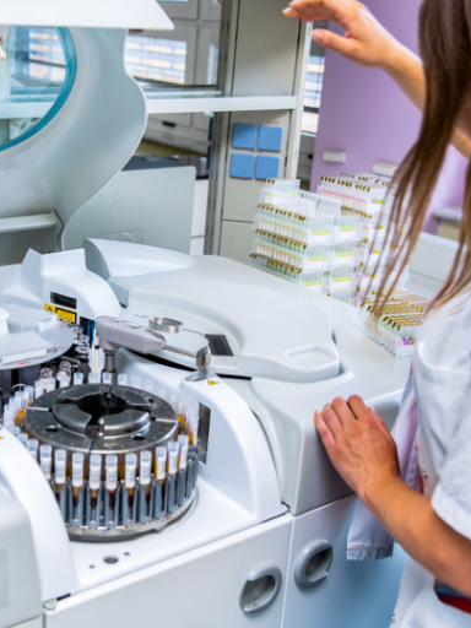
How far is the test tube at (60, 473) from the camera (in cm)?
99.6
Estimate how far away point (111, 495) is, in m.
1.002
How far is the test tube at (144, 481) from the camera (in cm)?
102.0
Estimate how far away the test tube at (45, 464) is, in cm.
100.1
